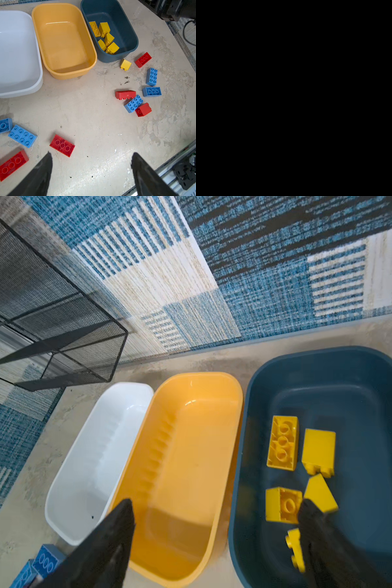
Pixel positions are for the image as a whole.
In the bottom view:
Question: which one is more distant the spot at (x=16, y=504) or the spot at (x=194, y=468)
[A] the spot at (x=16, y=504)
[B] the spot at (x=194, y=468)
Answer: [A]

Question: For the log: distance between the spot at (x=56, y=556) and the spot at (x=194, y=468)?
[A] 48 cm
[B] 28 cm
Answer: [B]

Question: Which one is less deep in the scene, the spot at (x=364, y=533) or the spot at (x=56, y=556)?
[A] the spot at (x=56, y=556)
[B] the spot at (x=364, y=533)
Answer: [B]

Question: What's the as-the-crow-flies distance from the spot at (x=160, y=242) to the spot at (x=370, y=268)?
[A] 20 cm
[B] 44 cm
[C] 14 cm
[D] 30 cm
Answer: [D]

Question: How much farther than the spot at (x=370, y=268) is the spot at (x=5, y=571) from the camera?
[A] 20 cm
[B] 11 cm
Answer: [A]

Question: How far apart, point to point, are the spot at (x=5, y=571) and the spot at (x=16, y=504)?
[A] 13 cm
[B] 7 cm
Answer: [A]

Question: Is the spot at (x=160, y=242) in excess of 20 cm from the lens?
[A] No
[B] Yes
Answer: [B]

